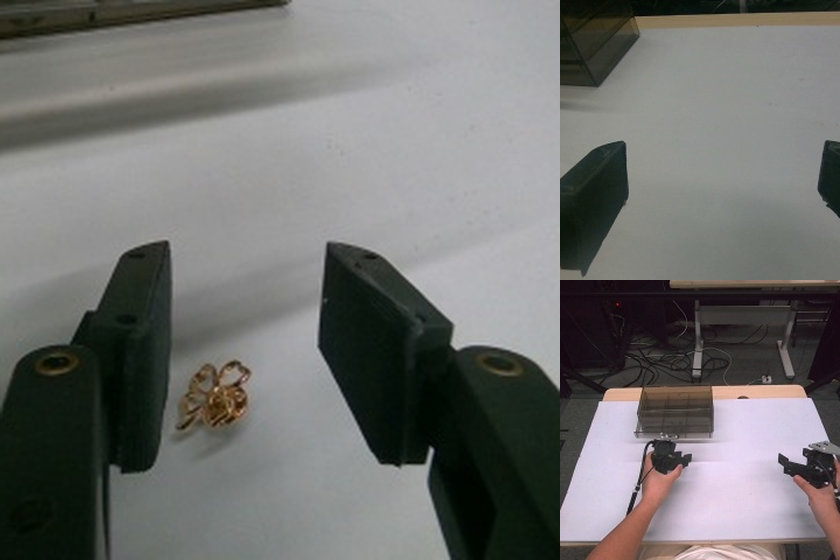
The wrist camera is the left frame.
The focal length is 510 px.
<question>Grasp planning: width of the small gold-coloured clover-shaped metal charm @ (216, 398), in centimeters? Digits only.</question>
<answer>1.5</answer>
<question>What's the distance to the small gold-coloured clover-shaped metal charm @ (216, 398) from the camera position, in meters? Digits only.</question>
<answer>0.122</answer>
